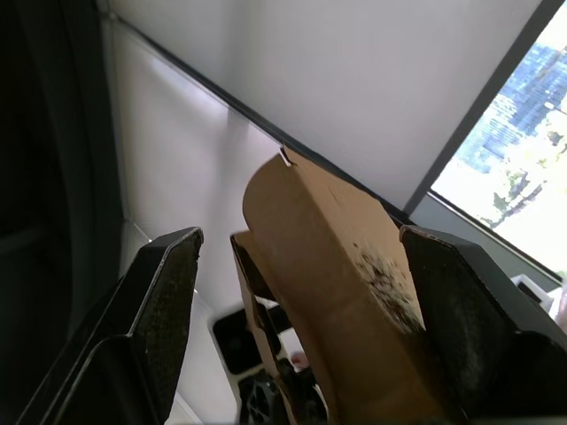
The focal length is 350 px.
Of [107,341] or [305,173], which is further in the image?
[305,173]

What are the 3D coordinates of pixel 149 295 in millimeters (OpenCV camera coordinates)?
(-26, 16, 67)

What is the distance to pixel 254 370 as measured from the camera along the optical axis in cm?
22.0

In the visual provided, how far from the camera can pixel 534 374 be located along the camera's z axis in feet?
0.206

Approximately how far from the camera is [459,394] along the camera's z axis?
75 mm

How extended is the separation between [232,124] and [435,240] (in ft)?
2.952

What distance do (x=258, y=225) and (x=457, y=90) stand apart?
0.660 meters

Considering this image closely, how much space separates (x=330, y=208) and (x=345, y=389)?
0.048 metres

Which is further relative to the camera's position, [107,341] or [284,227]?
[284,227]

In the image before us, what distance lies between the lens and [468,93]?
2.051 ft

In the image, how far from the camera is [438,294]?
0.082 m

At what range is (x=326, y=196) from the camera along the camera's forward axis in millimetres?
108

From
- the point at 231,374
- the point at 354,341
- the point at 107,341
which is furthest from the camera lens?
the point at 231,374

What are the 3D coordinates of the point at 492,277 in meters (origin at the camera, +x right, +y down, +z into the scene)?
(0.042, 0.013, 0.068)

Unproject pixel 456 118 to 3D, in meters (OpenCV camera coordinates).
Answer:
(0.336, -0.180, 0.656)

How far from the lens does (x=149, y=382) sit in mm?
65

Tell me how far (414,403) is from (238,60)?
2.878 ft

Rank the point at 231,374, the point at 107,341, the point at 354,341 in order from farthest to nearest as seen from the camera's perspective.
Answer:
the point at 231,374
the point at 354,341
the point at 107,341

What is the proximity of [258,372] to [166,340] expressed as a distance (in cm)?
16.0

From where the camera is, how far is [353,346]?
8.4 cm

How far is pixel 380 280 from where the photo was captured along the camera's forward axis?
0.311ft

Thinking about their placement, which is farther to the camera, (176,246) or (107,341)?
(176,246)

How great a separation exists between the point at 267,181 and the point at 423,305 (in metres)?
0.057
